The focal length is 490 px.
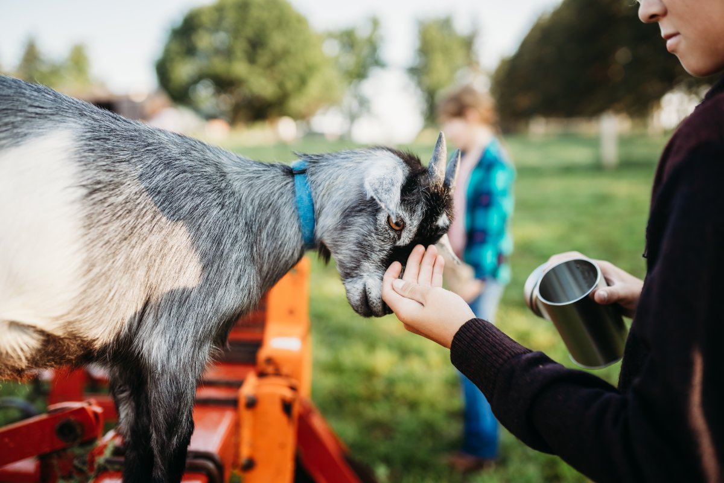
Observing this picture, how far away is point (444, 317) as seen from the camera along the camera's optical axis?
1.28m

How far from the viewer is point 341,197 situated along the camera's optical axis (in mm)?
1895

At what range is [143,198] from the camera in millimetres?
1596

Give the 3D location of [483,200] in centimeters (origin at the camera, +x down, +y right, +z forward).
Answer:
(-27, 80, 324)

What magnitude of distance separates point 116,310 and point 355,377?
2931mm

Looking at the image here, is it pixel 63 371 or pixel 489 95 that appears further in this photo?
pixel 489 95

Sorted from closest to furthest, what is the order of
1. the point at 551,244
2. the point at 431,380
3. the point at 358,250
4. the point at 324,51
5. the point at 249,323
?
the point at 358,250, the point at 249,323, the point at 431,380, the point at 551,244, the point at 324,51

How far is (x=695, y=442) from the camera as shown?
883mm

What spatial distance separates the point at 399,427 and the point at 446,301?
2.58 m

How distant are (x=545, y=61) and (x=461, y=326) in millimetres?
27740

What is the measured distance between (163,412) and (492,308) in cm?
241

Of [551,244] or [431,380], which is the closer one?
[431,380]

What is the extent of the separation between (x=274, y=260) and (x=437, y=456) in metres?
2.22

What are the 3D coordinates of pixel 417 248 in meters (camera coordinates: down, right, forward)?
(0.02, 0.19, 1.66)

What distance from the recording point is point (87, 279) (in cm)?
147

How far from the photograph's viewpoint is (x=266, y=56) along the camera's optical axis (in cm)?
4238

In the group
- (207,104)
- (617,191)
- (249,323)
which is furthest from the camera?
(207,104)

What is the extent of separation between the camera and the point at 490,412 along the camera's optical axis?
3236 millimetres

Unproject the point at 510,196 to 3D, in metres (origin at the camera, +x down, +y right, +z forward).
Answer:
(-0.30, 1.01, 3.35)

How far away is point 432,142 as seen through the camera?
2309 centimetres

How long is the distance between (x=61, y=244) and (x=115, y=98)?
56.4 ft

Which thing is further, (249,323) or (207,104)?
(207,104)

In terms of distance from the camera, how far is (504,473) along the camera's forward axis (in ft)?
10.6
